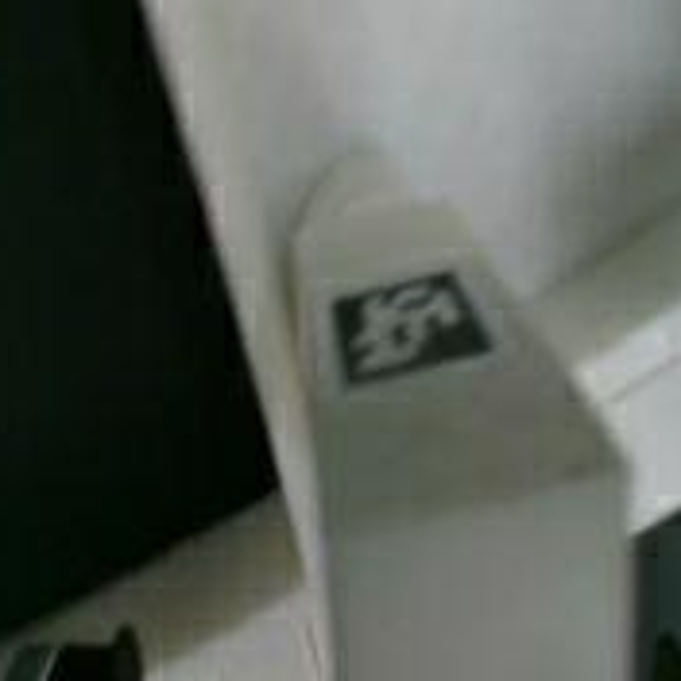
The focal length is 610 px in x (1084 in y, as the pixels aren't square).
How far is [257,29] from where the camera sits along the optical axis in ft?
0.447

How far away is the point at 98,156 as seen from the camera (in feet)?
0.458

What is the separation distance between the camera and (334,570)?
61 mm

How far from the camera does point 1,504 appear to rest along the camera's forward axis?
155 mm

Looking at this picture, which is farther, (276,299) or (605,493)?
(276,299)

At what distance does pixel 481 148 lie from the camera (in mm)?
146

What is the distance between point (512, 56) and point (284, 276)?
6.1cm

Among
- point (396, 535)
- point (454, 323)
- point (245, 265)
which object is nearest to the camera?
point (396, 535)

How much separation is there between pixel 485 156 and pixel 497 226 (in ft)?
0.034

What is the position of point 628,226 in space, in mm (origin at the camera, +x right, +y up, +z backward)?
(72, 16, -152)

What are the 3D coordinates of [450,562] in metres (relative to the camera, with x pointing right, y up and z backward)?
(0.011, -0.013, -0.062)

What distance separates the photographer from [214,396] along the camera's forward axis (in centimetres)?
15.3

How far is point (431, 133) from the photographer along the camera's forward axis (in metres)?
0.144

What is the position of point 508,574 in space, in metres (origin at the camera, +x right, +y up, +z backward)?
(0.017, -0.014, -0.062)

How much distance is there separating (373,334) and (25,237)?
0.095 m

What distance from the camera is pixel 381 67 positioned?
0.140 metres

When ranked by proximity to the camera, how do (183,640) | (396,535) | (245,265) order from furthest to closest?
(183,640) → (245,265) → (396,535)

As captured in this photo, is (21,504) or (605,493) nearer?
(605,493)

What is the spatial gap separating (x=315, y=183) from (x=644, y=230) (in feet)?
0.269

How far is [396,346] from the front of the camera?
0.277 ft

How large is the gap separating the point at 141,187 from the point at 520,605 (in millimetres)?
107
